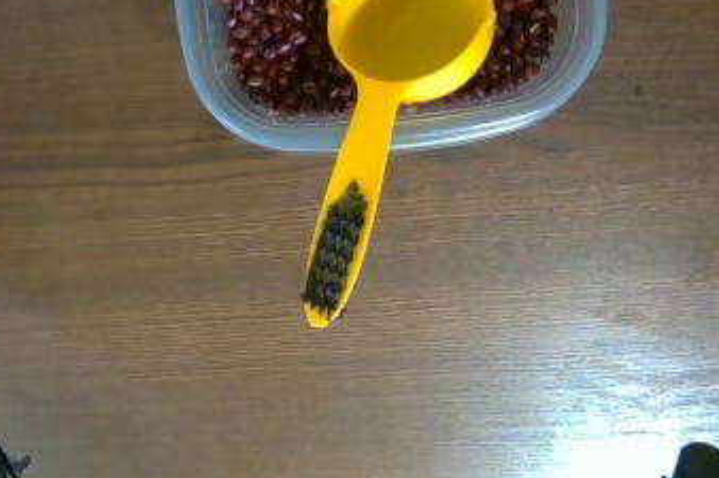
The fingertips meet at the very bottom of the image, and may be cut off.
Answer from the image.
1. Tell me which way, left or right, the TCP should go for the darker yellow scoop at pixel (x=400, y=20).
right
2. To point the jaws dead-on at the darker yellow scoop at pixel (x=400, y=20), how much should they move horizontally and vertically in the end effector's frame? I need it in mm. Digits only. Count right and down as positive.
(22, -30)
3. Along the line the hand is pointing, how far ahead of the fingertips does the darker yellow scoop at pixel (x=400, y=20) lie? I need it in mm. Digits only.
211
